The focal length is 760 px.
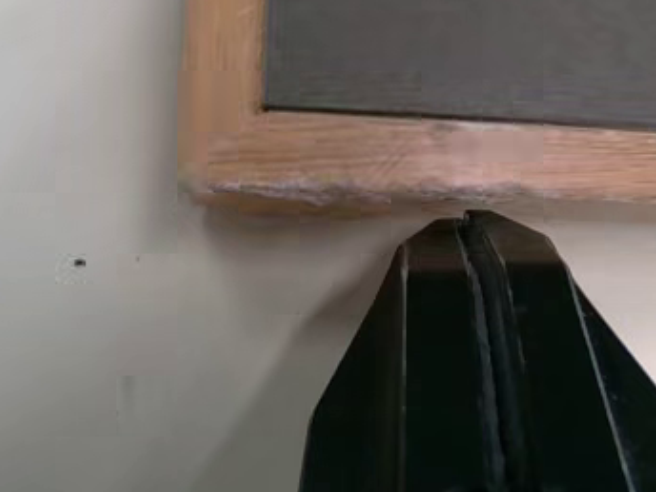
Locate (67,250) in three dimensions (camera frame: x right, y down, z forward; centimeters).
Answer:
(-3.5, 0.0, 10.7)

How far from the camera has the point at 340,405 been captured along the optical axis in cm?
6.7

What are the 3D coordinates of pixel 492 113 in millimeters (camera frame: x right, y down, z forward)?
(21, -17, 92)

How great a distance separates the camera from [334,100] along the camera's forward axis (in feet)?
0.297

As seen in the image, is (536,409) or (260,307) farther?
(260,307)

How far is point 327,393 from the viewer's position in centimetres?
6.9

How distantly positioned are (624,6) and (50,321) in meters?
0.088

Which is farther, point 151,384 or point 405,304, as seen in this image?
point 151,384

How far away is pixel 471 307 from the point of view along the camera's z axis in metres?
0.070

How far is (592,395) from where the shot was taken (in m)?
0.063

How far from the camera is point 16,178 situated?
109 mm

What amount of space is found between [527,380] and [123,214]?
0.066 m

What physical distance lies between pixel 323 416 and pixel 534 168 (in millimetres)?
40

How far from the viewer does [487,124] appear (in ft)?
0.284

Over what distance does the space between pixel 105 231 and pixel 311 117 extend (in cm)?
3.8

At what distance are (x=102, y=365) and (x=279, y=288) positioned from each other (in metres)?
0.025

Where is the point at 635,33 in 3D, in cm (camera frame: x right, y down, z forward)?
(4.2, -2.9, 9.6)

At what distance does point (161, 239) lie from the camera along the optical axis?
108 mm

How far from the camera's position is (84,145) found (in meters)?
0.111

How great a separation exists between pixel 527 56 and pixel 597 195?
0.067ft
